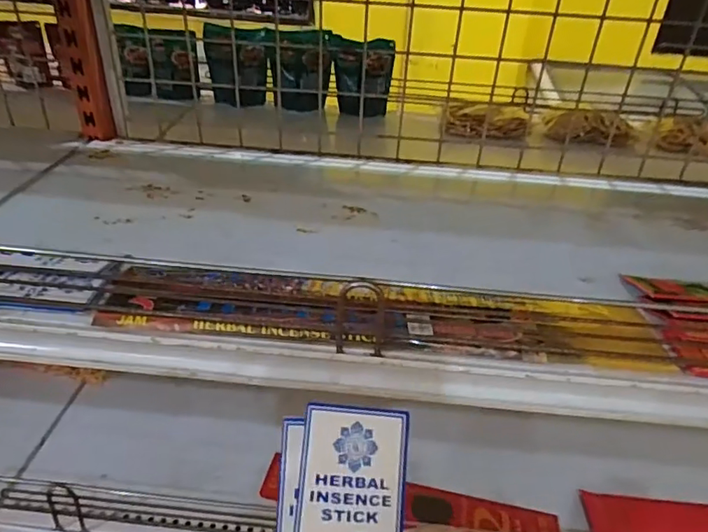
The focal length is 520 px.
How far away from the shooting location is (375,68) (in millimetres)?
942

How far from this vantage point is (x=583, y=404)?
0.342m

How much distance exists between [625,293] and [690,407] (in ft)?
0.303

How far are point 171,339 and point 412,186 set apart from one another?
0.311 metres

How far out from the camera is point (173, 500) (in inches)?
21.25

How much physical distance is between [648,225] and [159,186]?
1.629ft

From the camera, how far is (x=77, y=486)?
1.754 ft

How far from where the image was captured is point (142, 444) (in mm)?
596

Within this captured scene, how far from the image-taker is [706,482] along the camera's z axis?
596mm

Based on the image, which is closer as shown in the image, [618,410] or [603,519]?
[618,410]

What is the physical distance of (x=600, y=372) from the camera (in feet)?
1.131

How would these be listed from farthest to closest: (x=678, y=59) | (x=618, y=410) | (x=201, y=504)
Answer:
(x=678, y=59)
(x=201, y=504)
(x=618, y=410)

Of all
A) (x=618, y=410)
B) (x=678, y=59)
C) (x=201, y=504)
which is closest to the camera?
(x=618, y=410)

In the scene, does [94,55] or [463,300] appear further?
[94,55]

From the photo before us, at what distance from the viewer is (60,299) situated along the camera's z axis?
1.197ft

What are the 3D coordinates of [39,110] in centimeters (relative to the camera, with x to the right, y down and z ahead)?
(-40.8, -20.1, 67.6)

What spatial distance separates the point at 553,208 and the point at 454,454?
0.978 ft

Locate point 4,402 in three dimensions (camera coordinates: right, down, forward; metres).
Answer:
(-0.424, 0.166, 0.631)

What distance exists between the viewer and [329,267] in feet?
1.383

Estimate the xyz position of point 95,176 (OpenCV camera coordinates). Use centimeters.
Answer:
(-27.7, -9.6, 55.8)

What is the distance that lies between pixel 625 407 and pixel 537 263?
0.483ft

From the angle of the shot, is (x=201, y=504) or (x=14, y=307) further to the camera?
(x=201, y=504)

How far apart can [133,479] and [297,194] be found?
1.151ft
